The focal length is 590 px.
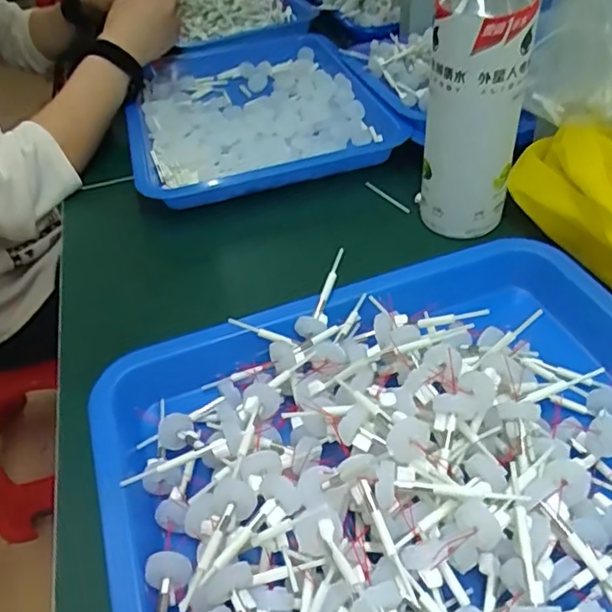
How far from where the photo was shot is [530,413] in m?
0.304

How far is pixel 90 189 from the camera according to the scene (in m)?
0.591

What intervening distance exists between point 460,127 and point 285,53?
420mm

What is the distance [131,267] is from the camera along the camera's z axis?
501mm

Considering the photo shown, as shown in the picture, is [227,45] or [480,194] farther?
[227,45]

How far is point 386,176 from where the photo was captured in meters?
0.547

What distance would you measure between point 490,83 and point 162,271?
291 millimetres

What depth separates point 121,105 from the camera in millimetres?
648

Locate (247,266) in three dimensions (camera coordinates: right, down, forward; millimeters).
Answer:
(-51, -35, 520)

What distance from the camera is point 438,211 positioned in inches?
18.86

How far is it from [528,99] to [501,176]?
0.279 ft

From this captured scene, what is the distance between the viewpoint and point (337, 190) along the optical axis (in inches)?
21.30

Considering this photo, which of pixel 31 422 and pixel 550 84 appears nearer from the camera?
pixel 550 84

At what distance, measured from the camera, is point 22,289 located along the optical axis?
0.757 metres

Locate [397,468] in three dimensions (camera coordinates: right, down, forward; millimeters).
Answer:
(43, 76, 275)

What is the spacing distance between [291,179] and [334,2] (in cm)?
41.8

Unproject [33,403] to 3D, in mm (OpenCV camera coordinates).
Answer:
(-606, 217, 1309)

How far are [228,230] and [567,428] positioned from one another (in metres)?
0.315

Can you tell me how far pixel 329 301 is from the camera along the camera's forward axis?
397 millimetres

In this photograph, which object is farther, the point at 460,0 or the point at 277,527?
the point at 460,0

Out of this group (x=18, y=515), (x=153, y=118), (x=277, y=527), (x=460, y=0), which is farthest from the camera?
(x=18, y=515)

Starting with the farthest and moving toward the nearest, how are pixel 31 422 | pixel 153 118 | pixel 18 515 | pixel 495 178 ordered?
pixel 31 422 → pixel 18 515 → pixel 153 118 → pixel 495 178

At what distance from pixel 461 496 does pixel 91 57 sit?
1.772ft
